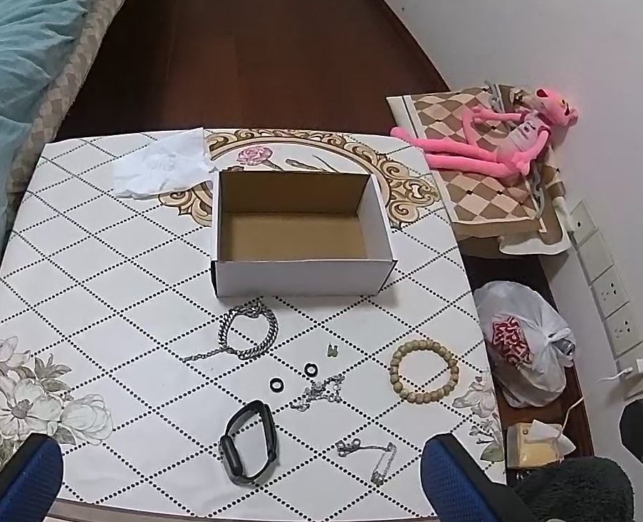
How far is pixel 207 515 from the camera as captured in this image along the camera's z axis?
1.061 ft

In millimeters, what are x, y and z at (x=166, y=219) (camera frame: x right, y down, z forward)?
(-179, -51, 488)

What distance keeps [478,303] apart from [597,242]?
1.051 feet

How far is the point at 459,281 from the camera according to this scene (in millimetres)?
510

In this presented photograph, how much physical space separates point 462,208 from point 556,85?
42.9 centimetres

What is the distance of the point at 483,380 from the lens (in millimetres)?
443

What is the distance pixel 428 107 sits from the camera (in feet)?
3.510

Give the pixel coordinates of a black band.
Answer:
[251,451]

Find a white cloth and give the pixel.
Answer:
[165, 165]

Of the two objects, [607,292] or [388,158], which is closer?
[388,158]

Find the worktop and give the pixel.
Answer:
(65,282)

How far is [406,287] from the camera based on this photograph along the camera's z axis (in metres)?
0.492

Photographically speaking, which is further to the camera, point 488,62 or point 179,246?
point 488,62

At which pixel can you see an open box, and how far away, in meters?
(304,282), 0.438 meters

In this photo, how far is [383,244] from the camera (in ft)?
1.474

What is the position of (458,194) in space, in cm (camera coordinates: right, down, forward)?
(30.7, -15.0, 93.2)

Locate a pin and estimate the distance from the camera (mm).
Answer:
(349, 448), 379 mm

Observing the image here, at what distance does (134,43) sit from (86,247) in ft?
4.688

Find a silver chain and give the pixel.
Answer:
[247,332]

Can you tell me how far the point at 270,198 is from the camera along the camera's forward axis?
0.496 m

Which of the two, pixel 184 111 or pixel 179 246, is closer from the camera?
pixel 179 246

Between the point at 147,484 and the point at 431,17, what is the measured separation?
1712 mm

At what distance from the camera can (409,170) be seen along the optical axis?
0.603m
